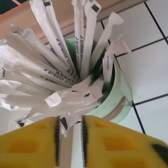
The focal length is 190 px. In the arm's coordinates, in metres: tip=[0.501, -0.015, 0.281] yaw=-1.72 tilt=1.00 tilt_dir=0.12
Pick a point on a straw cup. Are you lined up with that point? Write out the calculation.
Straw cup: at (121, 93)
Where the gripper would land if lowered straight down: (133, 144)
Gap right in the picture ~ 0.007 m (measured in the arm's xy plane; from this camera angle, the point appears left of the landing spot)
Gap up in the picture ~ 0.057 m
Picture right, in the arm's axes = (cos(yaw), sin(yaw)) = (cos(-1.72), sin(-1.72)) = (-0.149, -0.989)
Picture up, in the arm's axes = (-sin(yaw), cos(yaw)) = (0.989, -0.149)
Move = gap right * picture right + gap up * picture up = 0.007 * (-0.149, -0.989) + 0.057 * (0.989, -0.149) = (0.055, -0.015) m
Goal = tip + move = (0.501, -0.015) + (0.055, -0.015) = (0.556, -0.030) m
Length of the move = sqrt(0.055**2 + (-0.015)**2) = 0.057 m
Lined up (within 0.02 m)? 0.057 >= 0.02, so no
